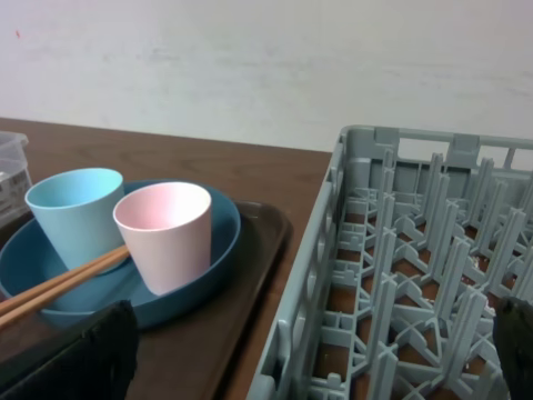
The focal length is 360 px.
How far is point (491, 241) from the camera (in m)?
0.39
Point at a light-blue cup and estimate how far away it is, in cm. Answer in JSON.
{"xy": [64, 211], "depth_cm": 28.5}
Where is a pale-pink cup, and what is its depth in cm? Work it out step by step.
Position in the image: (163, 212)
Opposite edges: (151, 184), (196, 278)
Span in pixels = √((196 − 151)² + (278 − 184)²) = 104 px
Actual span ≈ 9.1 cm
Distance = focal length × actual span / span in pixels = 360 × 9.1 / 104 = 31.5 cm
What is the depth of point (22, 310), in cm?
23.2
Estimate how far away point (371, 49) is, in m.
0.54
